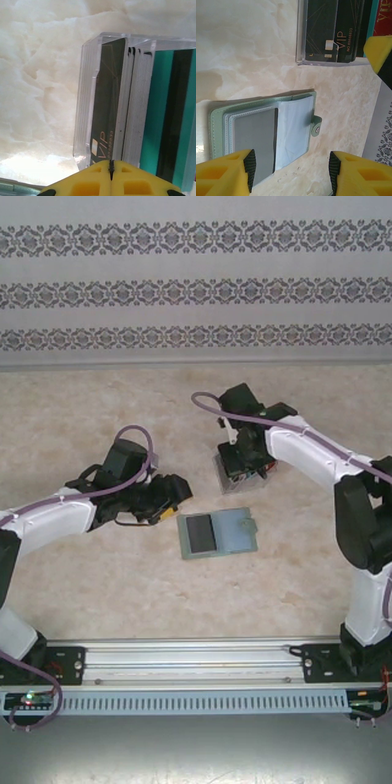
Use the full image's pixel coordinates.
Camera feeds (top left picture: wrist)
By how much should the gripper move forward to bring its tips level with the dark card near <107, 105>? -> About 3.2 centimetres along the axis.
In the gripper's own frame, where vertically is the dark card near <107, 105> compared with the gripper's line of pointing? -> 2.2 centimetres up in the tool frame.
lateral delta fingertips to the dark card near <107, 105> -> Around 0.3 centimetres to the left.
